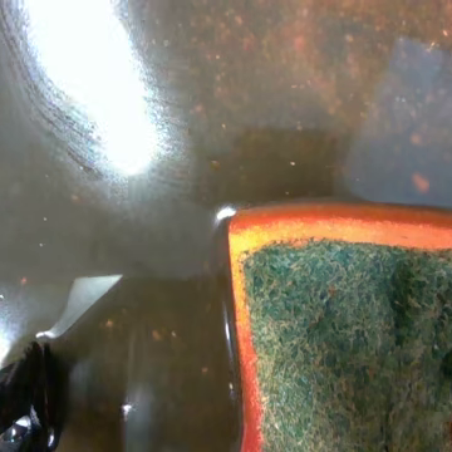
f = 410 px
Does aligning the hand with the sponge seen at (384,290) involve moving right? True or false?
True
